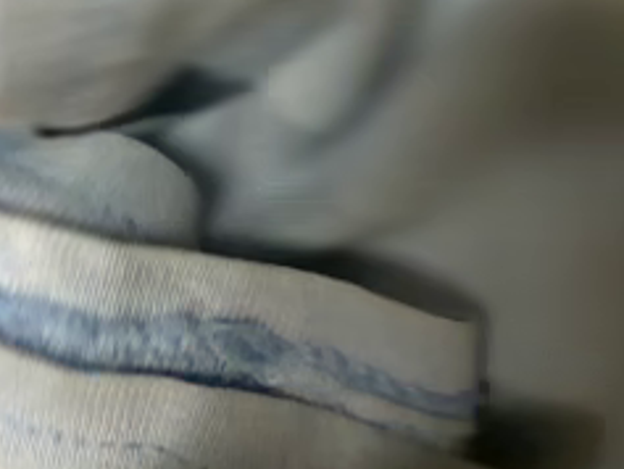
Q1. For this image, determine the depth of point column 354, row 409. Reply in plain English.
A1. Roughly 10.0 cm from the viewpoint.

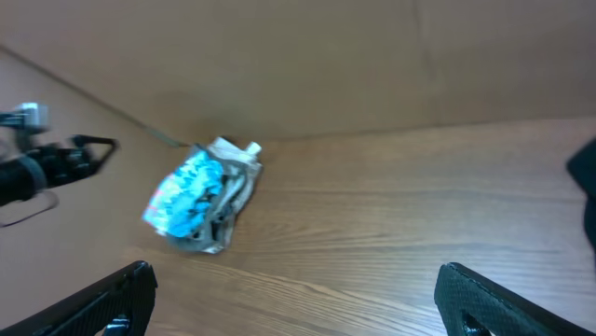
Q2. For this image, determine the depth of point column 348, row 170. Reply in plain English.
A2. Roughly 72.2 cm from the viewpoint.

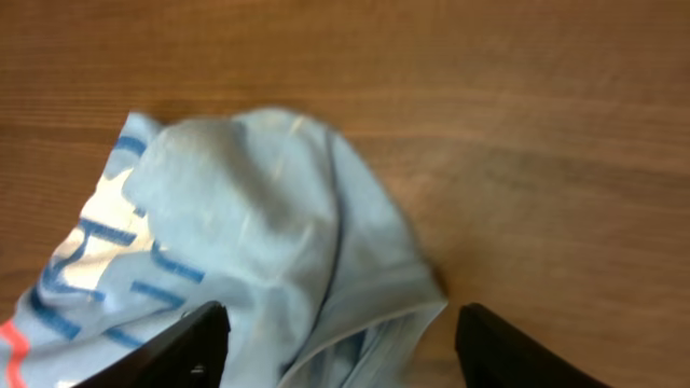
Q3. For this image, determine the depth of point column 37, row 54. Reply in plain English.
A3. Roughly 26.0 cm from the viewpoint.

